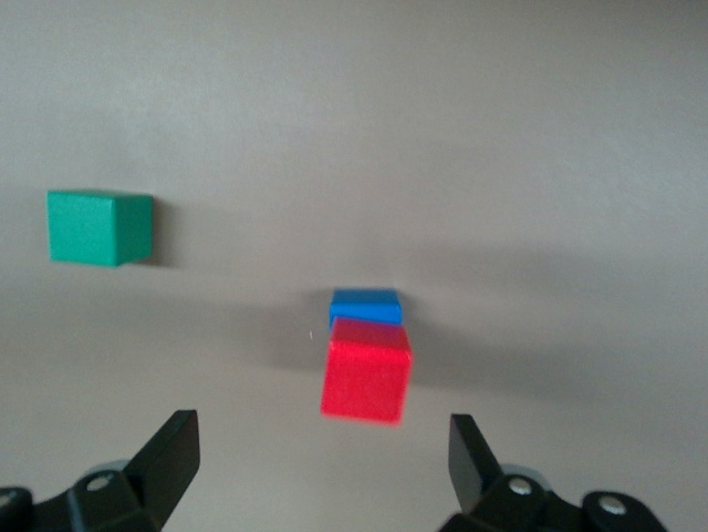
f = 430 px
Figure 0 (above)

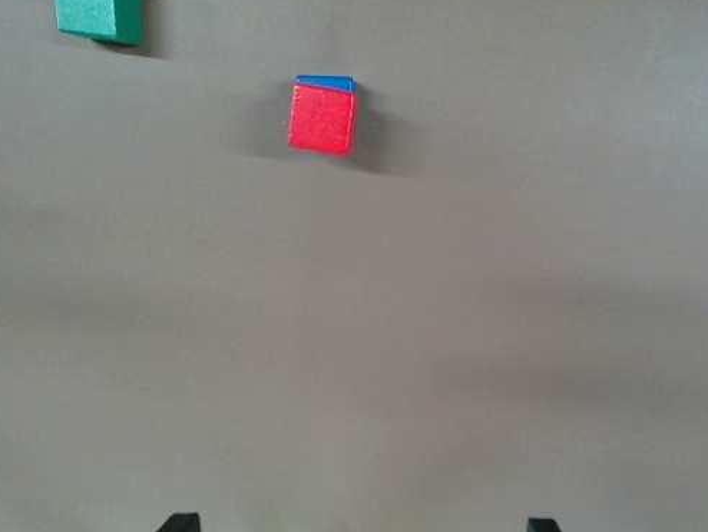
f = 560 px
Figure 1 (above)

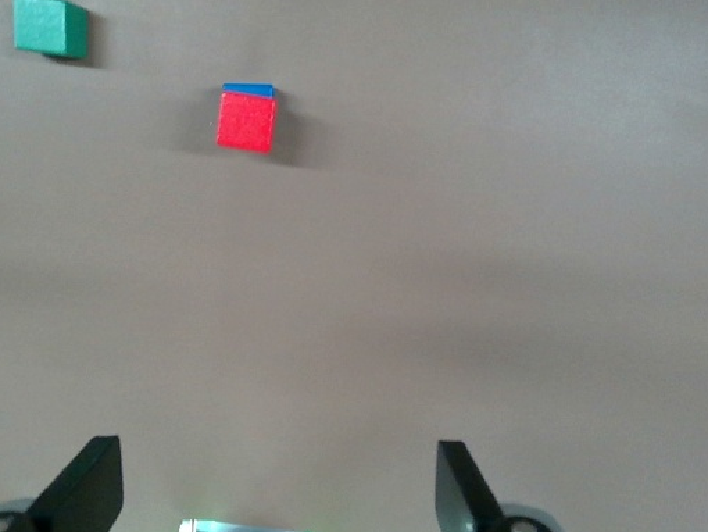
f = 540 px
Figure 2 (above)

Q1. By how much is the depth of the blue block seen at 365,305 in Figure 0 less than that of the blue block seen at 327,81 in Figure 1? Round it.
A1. 18 cm

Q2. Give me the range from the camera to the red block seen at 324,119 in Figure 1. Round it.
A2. 47 cm

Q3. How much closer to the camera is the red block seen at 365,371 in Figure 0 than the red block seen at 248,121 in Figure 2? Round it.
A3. 25 cm

